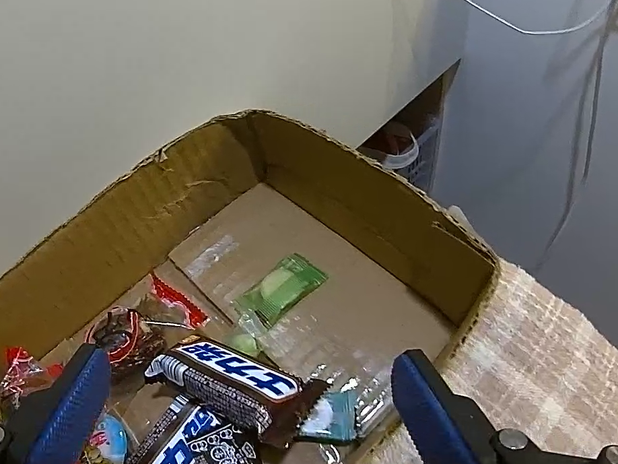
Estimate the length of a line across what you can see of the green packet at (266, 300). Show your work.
True size ≈ 4.9 cm
Edge pixels: (241, 322), (311, 264)
Size in pixels = sqrt((311 - 241)^2 + (322 - 264)^2) = 91 px
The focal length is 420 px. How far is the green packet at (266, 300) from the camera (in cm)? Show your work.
Distance = focal length * true size / size in pixels = 420 * 4.9 / 91 = 22.6 cm
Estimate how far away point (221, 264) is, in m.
0.236
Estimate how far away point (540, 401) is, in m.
0.154
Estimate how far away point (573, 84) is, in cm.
38.6
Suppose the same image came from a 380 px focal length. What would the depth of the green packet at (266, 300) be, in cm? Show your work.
Distance = focal length * true size / size in pixels = 380 * 4.9 / 91 = 20.5 cm
